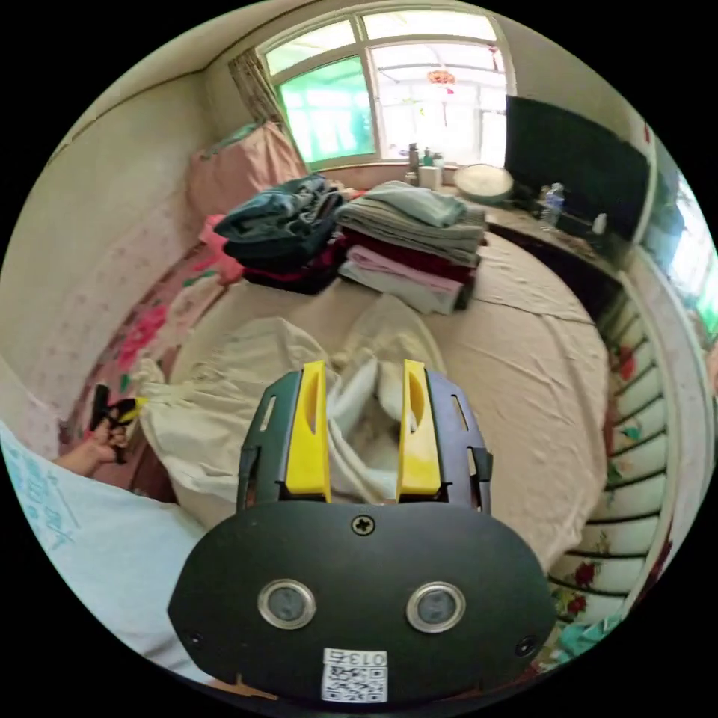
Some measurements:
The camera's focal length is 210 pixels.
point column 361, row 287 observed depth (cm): 57
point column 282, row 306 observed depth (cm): 58
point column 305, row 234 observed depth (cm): 47
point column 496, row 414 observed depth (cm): 34
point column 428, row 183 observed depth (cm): 95
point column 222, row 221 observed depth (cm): 47
